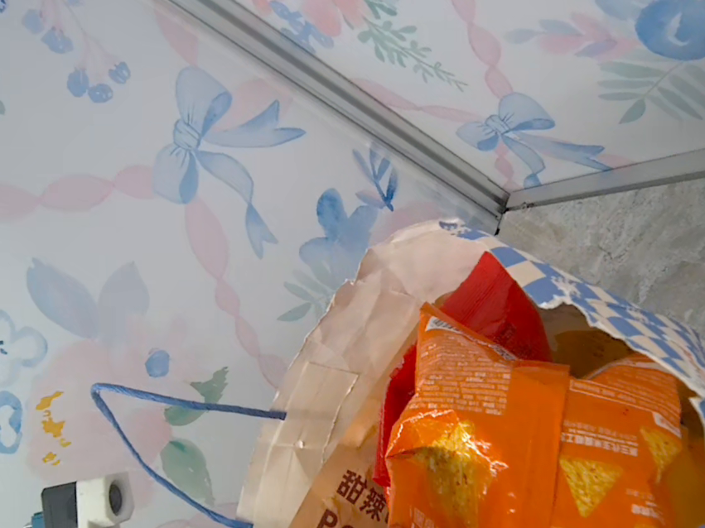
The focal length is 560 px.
Tell me the distance from the viewpoint to the spot at pixel (519, 495). -> Approx. 19.8 centimeters.
Tell me the distance from the camera to the spot at pixel (229, 45). -> Approx. 69.7 centimeters.
The spot at pixel (285, 447) and the spot at pixel (153, 426): which is further from the camera? -> The spot at pixel (153, 426).
Estimate the distance between the camera and the spot at pixel (97, 79). -> Approx. 63.9 centimeters.
